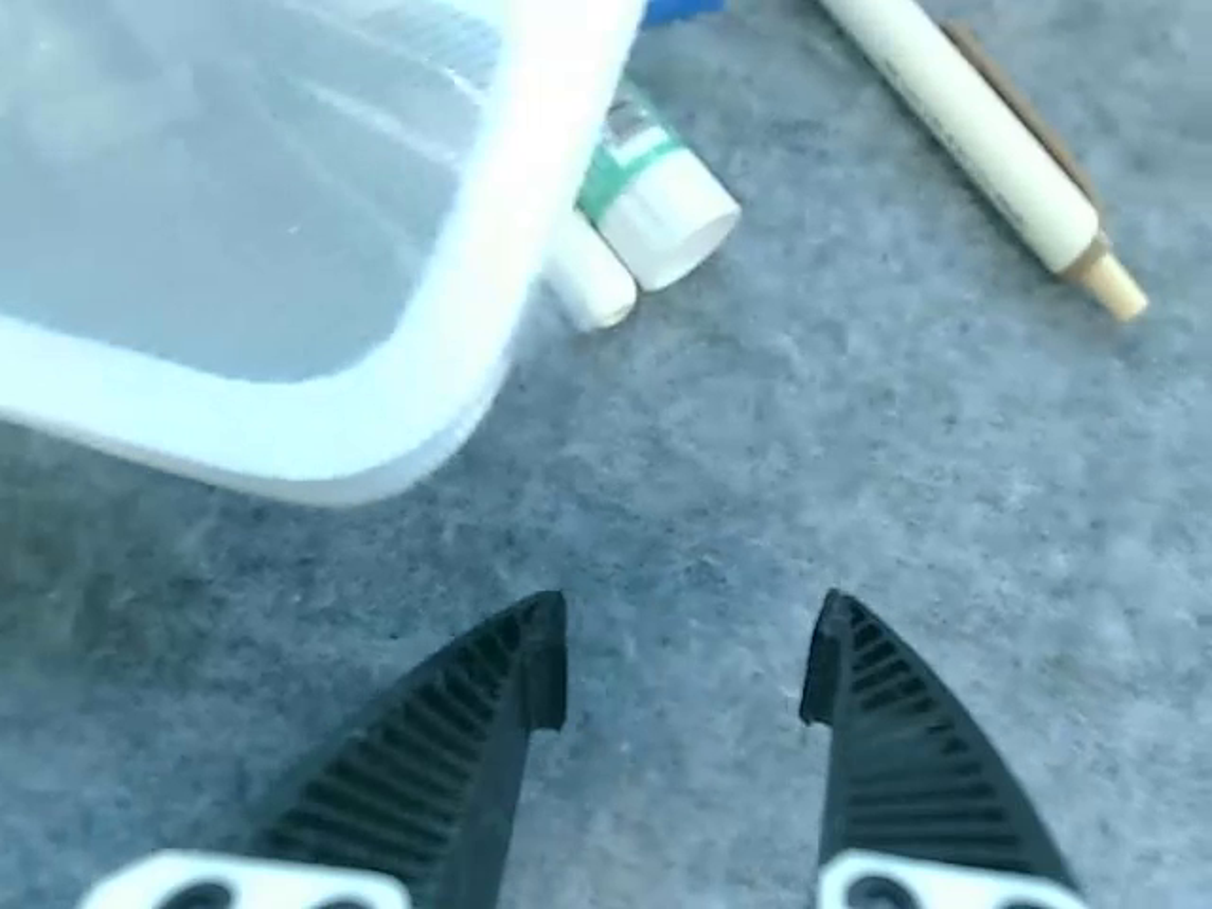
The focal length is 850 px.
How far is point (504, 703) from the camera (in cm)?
10.3
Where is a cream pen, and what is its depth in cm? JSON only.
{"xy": [983, 144], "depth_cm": 14.1}
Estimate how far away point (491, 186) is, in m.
0.090
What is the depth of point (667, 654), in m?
0.133
